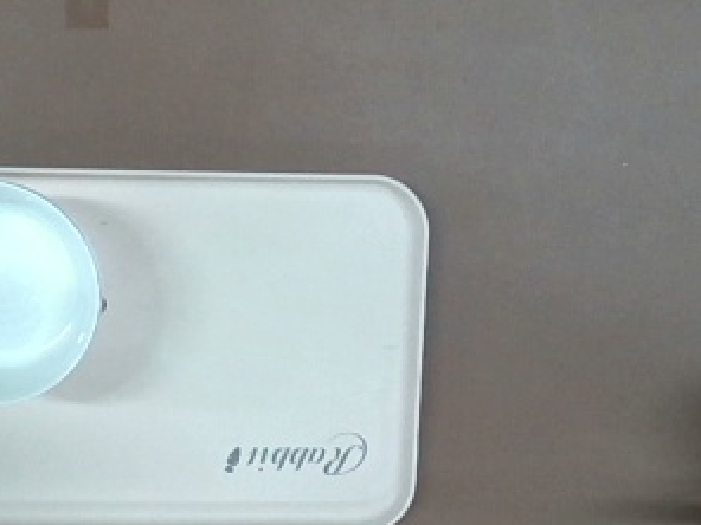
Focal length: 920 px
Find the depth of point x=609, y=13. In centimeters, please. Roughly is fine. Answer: The camera is 56 cm from point x=609, y=13.
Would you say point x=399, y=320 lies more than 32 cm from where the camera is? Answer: yep
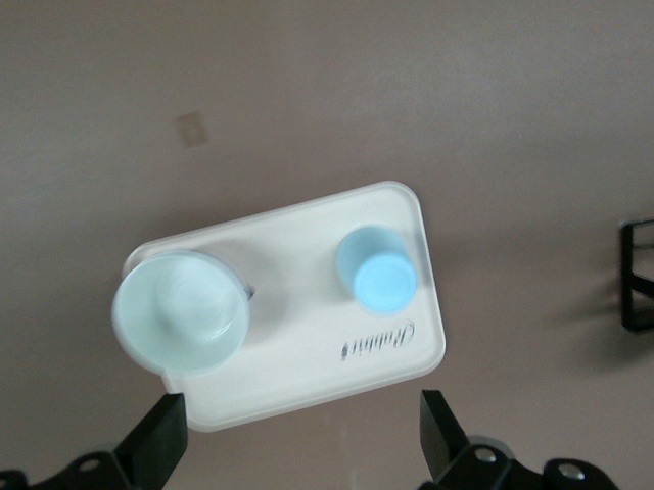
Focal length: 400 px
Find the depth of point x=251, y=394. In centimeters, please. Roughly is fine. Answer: The camera is 45 cm from point x=251, y=394.
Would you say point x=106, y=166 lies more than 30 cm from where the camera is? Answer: yep
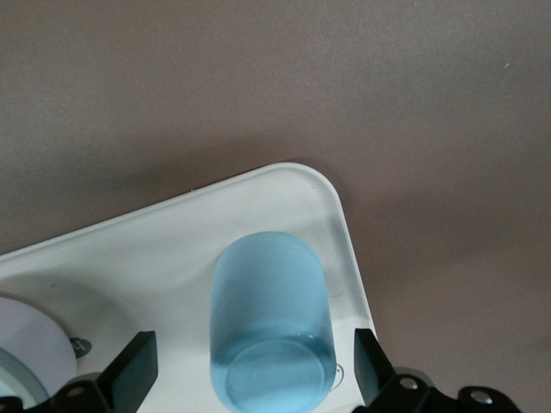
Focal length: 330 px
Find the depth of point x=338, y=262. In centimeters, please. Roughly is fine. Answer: The camera is 22 cm from point x=338, y=262.
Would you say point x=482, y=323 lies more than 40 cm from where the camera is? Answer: nope
